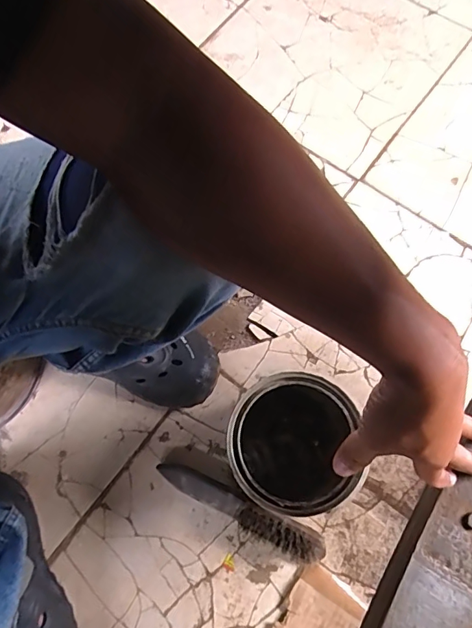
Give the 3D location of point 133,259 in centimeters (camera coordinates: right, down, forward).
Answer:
(-6.5, -3.4, 28.1)

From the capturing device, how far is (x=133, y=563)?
586 mm

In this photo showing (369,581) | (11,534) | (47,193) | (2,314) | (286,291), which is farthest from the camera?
(369,581)

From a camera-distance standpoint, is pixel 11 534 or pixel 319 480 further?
pixel 319 480

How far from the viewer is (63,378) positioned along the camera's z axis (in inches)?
25.61

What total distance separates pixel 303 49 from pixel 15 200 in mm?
715

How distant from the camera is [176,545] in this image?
1.943 feet

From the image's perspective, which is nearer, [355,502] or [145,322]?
[145,322]

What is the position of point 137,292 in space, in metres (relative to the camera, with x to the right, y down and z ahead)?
(-0.065, -0.014, 0.293)

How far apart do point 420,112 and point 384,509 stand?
0.660 metres

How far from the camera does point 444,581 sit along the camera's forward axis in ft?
1.168

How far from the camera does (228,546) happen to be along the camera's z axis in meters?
0.590

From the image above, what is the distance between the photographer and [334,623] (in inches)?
21.86

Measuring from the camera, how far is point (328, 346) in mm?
677

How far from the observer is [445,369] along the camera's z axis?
25.4 cm

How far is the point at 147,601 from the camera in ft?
1.887

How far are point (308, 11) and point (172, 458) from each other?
2.705 ft

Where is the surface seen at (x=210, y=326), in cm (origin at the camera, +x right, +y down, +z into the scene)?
(-4.0, 2.0, 69.5)

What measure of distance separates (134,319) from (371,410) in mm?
171

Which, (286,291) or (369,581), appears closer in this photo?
(286,291)

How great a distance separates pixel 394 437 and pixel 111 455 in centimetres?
44.8

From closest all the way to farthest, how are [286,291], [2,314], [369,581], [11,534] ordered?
1. [286,291]
2. [2,314]
3. [11,534]
4. [369,581]

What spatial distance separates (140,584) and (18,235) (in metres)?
0.489
